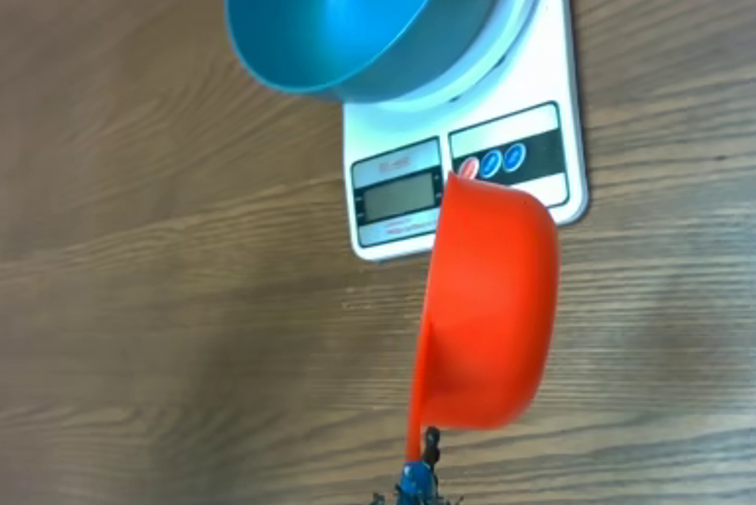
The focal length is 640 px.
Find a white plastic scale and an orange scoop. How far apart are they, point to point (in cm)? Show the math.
White plastic scale: at (486, 124), depth ~ 35.4 cm
Orange scoop: at (489, 303), depth ~ 13.5 cm
Gap across the image ~ 10.3 cm
Depth gap = 35.4 - 13.5 = 21.9 cm
Total distance = sqrt(gap across the image**2 + depth gap**2) = sqrt(10.3**2 + 21.9**2) = 24.2 cm
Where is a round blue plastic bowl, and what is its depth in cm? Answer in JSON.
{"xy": [350, 28], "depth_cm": 39.6}
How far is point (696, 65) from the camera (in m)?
0.315
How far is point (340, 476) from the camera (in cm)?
41.3
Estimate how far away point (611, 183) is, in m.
0.333
